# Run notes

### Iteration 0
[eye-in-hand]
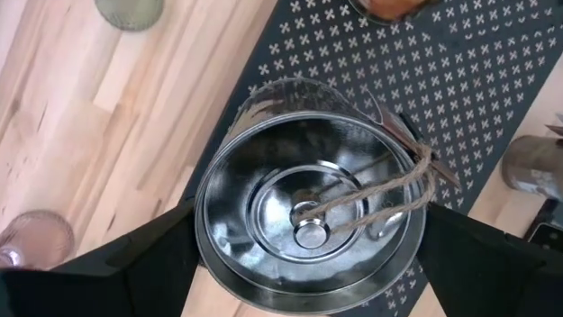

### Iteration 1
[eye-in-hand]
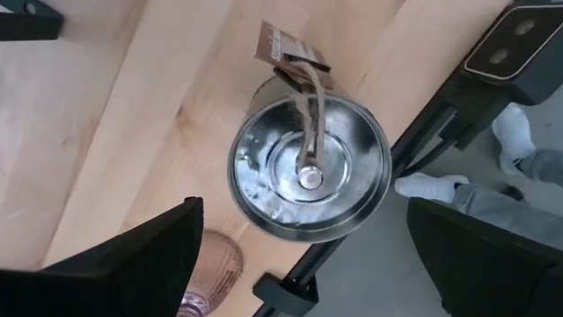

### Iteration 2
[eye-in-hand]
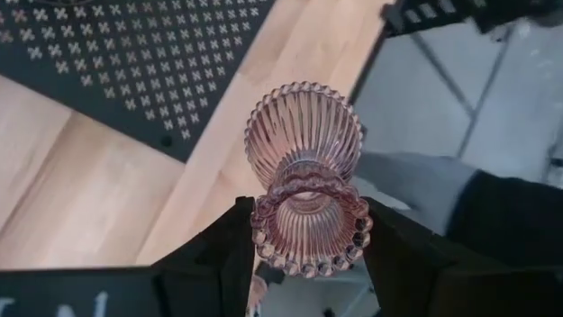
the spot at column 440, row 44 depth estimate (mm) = 1923
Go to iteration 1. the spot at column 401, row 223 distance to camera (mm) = 1209
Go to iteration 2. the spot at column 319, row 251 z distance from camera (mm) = 102
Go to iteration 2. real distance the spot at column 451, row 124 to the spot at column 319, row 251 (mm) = 2348
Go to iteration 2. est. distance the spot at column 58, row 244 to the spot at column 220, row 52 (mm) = 286
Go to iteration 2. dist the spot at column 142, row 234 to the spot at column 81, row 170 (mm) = 107
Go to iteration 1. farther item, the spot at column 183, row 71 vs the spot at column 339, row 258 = spot at column 339, row 258
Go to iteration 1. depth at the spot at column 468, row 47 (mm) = 195
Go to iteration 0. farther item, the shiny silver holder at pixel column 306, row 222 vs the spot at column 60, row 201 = spot at column 60, row 201
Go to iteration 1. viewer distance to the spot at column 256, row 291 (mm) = 273
